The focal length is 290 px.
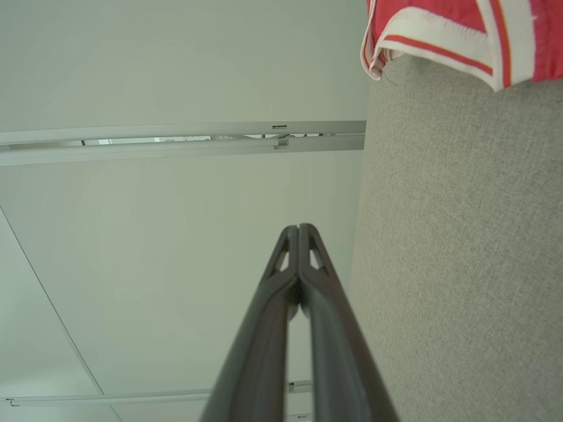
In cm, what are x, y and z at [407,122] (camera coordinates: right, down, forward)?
(11.7, -8.3, 26.4)

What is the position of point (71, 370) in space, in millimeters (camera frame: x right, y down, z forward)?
(-809, 615, 1109)

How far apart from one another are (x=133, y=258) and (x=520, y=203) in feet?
3.065

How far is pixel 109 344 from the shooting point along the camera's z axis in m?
1.032

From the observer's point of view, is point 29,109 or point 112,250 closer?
point 29,109

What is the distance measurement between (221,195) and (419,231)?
0.614 meters

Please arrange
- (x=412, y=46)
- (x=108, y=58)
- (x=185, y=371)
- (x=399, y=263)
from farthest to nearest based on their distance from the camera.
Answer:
(x=185, y=371) > (x=108, y=58) > (x=399, y=263) > (x=412, y=46)

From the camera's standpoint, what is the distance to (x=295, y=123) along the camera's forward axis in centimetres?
71.4

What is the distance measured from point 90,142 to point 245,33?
45.5 centimetres

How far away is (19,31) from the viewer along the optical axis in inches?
23.87

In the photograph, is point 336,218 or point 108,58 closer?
point 108,58

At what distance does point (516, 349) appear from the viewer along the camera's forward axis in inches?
6.08

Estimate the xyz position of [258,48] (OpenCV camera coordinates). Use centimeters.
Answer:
(-5.1, -36.3, 64.2)

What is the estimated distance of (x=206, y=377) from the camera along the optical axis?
1.133 m

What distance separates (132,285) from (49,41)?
67.7 cm

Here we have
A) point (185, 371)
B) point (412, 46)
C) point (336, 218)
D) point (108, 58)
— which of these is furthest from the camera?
point (185, 371)

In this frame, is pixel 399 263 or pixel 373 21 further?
pixel 399 263

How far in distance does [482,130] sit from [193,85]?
0.649 meters

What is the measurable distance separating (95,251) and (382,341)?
84.3 centimetres

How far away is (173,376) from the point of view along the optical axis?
1128 mm

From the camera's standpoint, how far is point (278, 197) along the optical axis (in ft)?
2.618

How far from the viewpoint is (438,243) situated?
0.220 metres

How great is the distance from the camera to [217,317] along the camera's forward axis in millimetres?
992
